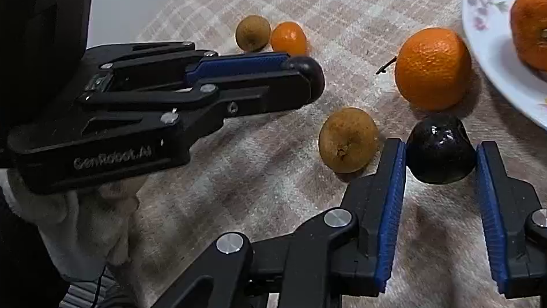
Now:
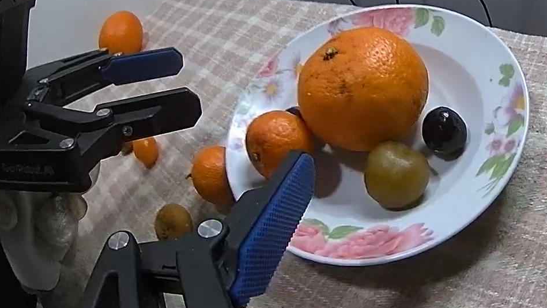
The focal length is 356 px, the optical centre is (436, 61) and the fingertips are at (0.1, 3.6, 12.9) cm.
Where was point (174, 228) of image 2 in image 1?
[357, 141]
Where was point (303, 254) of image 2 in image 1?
out of view
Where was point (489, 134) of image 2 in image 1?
out of view
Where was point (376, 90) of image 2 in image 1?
out of view
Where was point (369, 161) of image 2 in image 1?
out of view
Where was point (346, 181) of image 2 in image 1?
out of view
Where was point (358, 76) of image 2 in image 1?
out of view
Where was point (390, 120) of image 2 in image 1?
out of view
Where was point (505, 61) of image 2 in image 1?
out of view
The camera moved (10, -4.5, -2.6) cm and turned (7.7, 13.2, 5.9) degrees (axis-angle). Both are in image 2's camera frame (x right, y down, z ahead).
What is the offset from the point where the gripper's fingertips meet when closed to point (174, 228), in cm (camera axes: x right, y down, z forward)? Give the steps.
Match in image 1: (357, 141)
Lens distortion: too large to triangulate
Depth by eye: about 15.6 cm
Right of the camera: about -16.2 cm
Down from the camera: about 10.3 cm
Offset = (right, down, depth) - fingertips = (-16.2, 10.3, 15.6) - (0.1, 3.6, 12.9) = (-16.3, 6.7, 2.7) cm
Is that point where the fingertips would close? no
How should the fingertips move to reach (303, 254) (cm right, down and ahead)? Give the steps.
Match in image 1: out of view, so can't triangulate
Depth by eye: about 13.1 cm
Right of the camera: about -5.8 cm
Down from the camera: about 8.5 cm
Offset = (right, down, depth) - fingertips = (-5.8, 8.5, 13.1) - (0.1, 3.6, 12.9) = (-5.9, 4.9, 0.2) cm
Is that point where the fingertips would close? no
